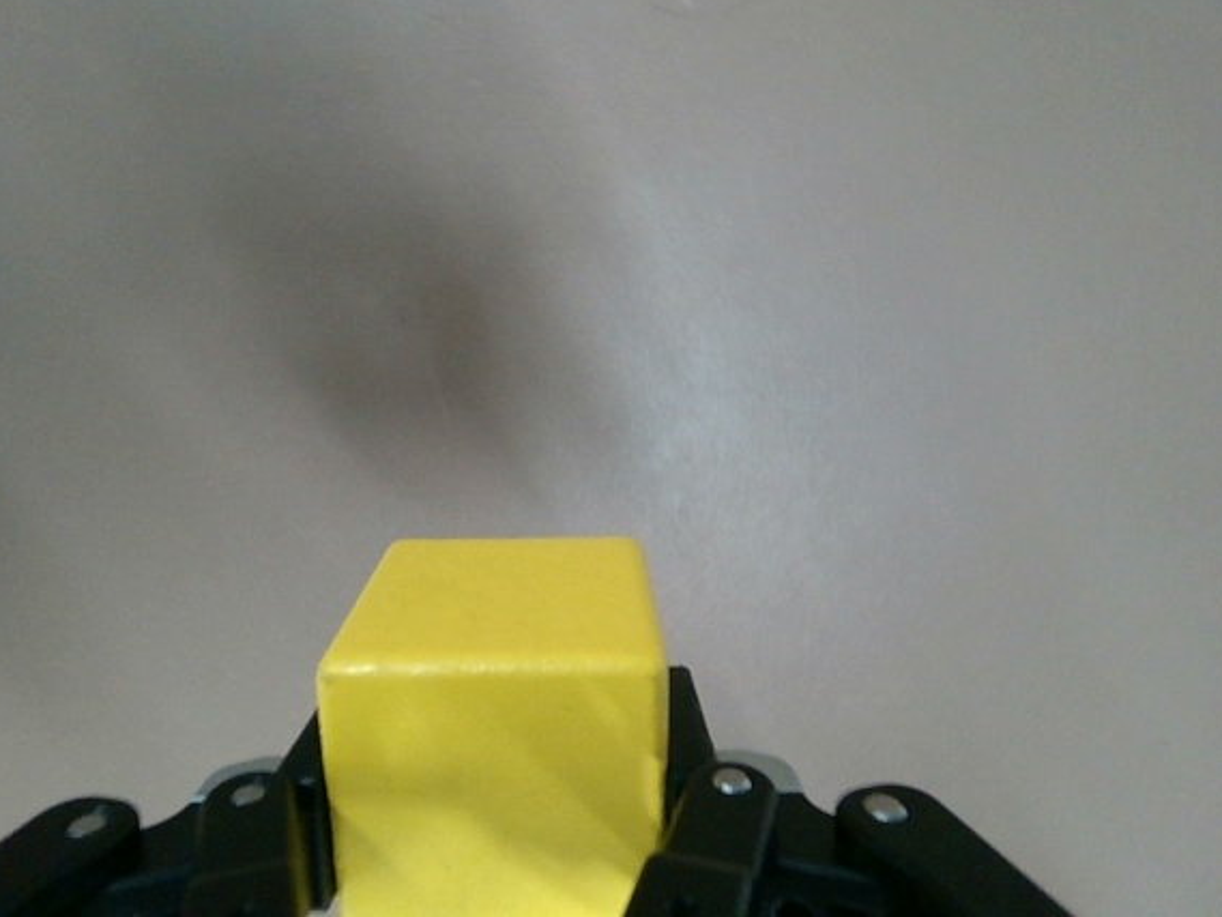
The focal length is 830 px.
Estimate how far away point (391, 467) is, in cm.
28.6
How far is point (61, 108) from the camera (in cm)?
26.4
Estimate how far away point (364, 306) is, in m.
0.277
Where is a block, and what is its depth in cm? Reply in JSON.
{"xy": [492, 671], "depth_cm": 11.4}
